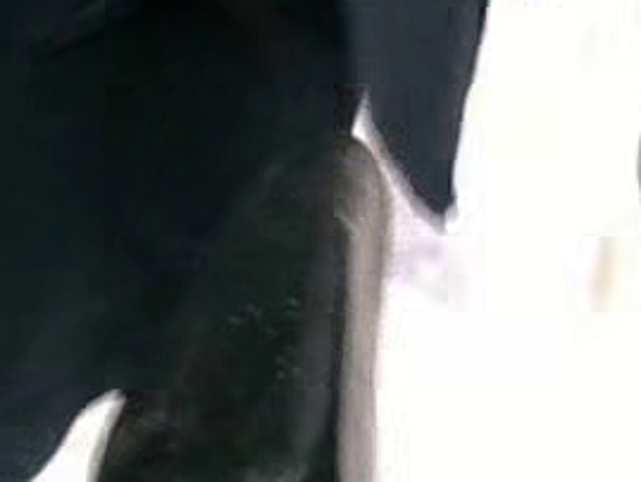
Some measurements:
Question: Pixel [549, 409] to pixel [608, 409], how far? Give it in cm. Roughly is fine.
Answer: Roughly 6 centimetres.

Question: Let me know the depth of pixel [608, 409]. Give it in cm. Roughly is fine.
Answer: Approximately 91 centimetres.

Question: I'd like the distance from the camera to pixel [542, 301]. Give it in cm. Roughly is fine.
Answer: Looks like 95 centimetres.

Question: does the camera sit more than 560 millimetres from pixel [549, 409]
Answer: yes

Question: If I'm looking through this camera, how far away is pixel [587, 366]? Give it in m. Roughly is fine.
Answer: Maybe 0.93 metres.

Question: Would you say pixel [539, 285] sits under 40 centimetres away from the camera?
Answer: no

